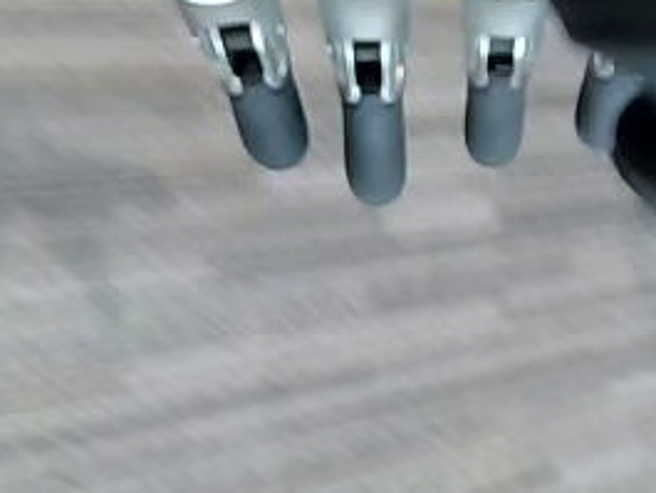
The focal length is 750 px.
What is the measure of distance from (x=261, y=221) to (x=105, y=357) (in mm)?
151

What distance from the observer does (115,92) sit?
0.58 meters

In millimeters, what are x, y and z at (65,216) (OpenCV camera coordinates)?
(-175, -18, 555)

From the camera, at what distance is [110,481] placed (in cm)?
54.3

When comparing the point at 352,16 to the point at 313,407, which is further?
the point at 313,407

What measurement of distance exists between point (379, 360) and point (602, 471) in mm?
269

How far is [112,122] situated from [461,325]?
32.0cm

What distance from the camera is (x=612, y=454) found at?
701 mm

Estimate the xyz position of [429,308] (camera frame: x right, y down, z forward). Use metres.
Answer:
(0.090, 0.054, 0.647)

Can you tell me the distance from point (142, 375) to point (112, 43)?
0.24 m

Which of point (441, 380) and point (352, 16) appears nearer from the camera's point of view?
point (352, 16)

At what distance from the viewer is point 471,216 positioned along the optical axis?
67.0cm

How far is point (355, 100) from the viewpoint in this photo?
16.4cm

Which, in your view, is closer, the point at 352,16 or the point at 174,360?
the point at 352,16

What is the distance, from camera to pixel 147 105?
583mm

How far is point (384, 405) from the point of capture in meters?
0.62

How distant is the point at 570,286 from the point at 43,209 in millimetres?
453

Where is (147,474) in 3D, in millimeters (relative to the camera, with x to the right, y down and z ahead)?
(-127, 164, 552)

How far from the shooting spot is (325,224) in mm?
621

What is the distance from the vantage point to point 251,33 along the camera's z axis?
0.14 metres
